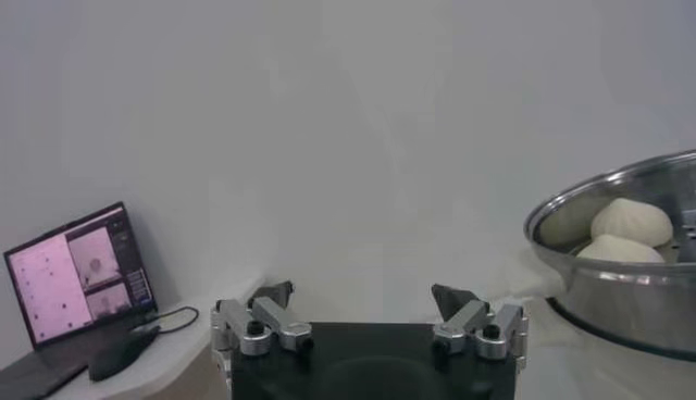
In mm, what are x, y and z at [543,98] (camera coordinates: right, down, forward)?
(341, -182, 626)

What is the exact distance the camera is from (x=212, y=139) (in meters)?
0.76

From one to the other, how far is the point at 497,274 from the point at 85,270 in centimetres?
89.9

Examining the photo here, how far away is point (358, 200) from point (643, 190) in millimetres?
444

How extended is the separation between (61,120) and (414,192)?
2.701 ft

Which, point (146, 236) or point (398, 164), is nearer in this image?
point (398, 164)

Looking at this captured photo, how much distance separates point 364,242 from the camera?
724mm

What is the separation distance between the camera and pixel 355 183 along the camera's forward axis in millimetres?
711

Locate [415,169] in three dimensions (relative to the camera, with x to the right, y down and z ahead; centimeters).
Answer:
(12.6, -6.2, 68.6)

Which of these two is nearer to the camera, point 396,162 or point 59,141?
point 396,162

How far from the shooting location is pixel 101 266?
2.626 feet

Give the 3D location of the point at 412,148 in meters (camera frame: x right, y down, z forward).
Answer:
(0.119, -0.101, 0.682)

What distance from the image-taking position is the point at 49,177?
84.8cm

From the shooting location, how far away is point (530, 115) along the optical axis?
0.63 m

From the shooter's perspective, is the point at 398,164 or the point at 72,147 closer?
the point at 398,164

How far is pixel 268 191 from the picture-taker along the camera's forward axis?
748mm

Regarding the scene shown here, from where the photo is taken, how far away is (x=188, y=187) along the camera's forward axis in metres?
0.78

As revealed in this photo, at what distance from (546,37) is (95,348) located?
0.99 meters

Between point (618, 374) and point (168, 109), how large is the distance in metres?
0.85

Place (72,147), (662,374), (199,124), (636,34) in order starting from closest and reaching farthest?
(662,374) < (636,34) < (199,124) < (72,147)

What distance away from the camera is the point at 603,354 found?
1.022 feet

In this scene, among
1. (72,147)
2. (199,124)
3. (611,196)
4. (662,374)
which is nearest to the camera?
(662,374)

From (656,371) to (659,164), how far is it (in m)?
0.26
